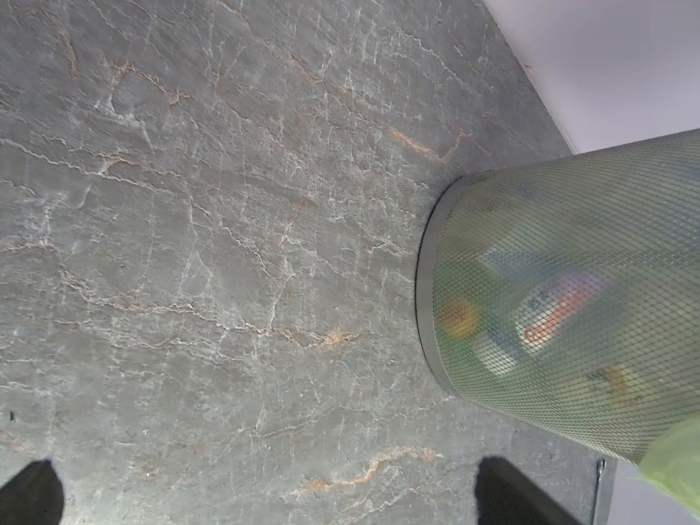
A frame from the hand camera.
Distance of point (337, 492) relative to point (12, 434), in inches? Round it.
~9 in

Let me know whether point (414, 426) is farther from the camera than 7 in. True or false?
True

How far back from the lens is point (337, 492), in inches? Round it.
~13 in

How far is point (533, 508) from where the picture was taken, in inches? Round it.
~3 in

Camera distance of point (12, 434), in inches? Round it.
~7 in

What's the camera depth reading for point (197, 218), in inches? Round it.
~9 in

